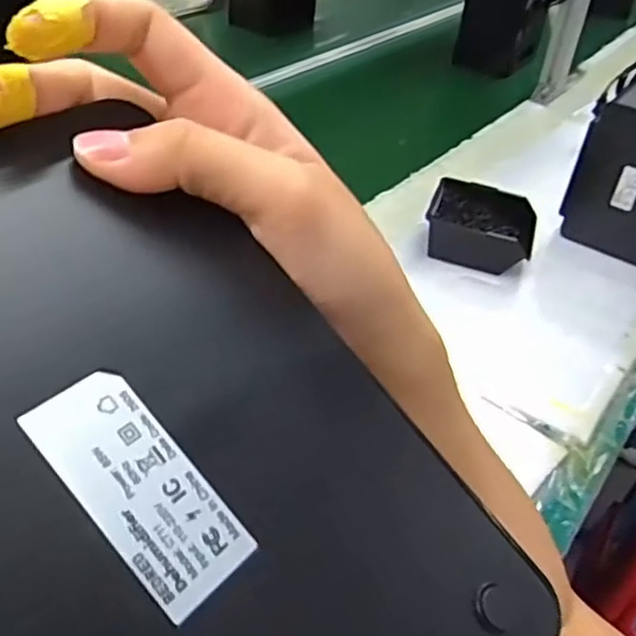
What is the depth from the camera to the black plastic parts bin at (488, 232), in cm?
88.6
